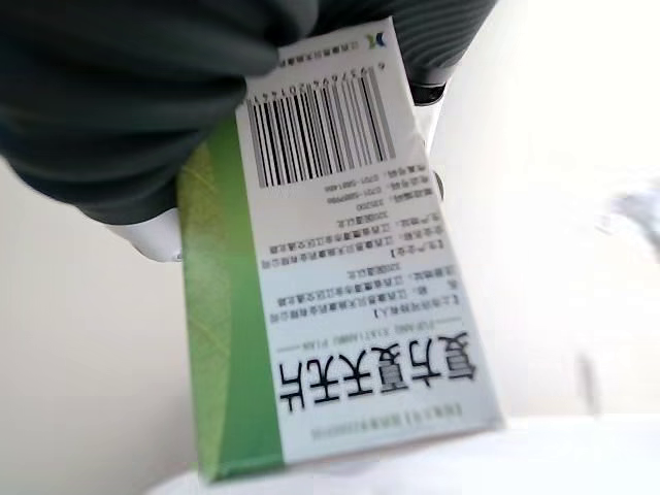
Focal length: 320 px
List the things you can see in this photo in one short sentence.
A green-and-white box with Chinese text and a barcode is in view, along with dark ribbed gripper parts and a pale background.
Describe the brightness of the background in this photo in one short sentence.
The background is very bright and looks washed out, especially on the right.
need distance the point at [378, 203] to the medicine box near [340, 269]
roughly 1.5 cm
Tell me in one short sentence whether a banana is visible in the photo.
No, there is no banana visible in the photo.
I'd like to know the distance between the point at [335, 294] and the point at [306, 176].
roughly 2.5 cm
